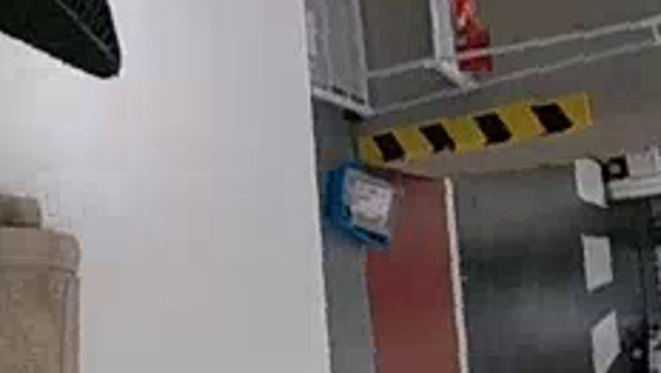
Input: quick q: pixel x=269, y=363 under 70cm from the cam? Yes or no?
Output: yes
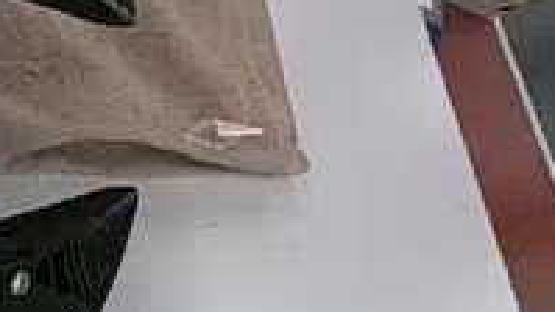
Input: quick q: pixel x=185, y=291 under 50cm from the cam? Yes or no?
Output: yes
